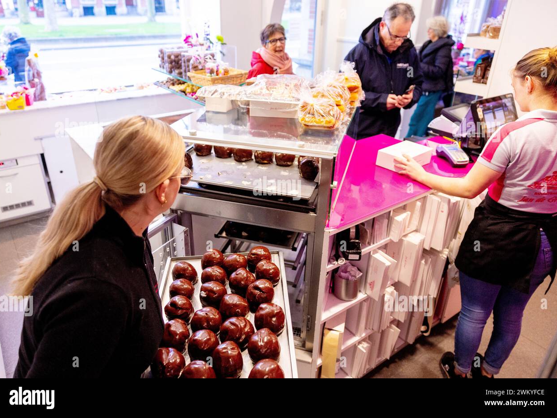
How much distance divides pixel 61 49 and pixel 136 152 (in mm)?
5142

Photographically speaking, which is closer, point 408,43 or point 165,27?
point 408,43

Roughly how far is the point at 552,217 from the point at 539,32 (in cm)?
276

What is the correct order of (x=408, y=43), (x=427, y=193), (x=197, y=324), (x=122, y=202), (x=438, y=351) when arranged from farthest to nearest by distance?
(x=408, y=43), (x=438, y=351), (x=427, y=193), (x=197, y=324), (x=122, y=202)

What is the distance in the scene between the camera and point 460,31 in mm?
7099

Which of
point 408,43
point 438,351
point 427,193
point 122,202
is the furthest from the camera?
point 408,43

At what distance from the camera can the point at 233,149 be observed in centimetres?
211

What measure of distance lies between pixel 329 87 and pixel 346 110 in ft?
0.52

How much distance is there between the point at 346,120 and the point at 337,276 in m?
0.86

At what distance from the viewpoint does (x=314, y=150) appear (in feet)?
5.41

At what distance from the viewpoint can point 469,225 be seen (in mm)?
2172

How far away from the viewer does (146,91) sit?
504 cm

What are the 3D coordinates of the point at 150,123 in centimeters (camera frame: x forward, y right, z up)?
(113, -36, 24)

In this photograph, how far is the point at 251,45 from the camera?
5.35 m

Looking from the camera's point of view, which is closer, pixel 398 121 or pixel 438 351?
pixel 438 351

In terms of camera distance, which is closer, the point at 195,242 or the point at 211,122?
the point at 211,122

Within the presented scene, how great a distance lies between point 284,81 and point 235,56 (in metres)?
2.73

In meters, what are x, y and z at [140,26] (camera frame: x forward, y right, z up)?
(5.74, -1.98, 2.60)

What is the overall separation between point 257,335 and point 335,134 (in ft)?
3.21

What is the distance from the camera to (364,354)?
2.47 metres

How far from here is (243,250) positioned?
281cm

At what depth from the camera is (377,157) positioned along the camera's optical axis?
2557 millimetres

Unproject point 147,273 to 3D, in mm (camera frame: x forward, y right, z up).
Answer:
(1278, -416, -206)
